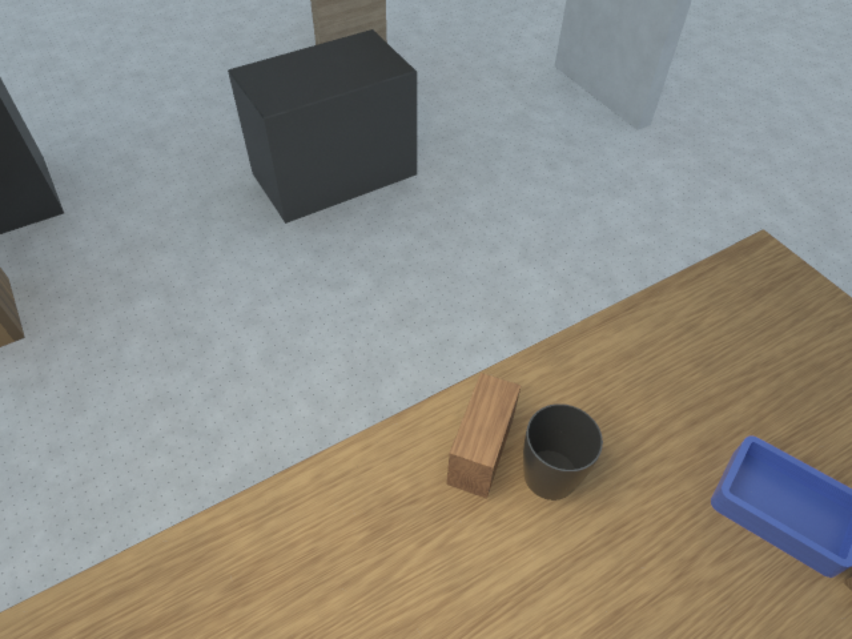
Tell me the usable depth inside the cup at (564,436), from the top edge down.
101 mm
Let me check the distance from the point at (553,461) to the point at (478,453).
141 mm
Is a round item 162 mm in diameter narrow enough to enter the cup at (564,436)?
Nope
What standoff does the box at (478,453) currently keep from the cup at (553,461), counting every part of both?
23 mm
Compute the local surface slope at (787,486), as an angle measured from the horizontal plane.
1°
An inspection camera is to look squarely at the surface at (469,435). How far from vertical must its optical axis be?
0°
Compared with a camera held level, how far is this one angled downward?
51°
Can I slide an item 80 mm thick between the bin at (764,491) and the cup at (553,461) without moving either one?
Yep
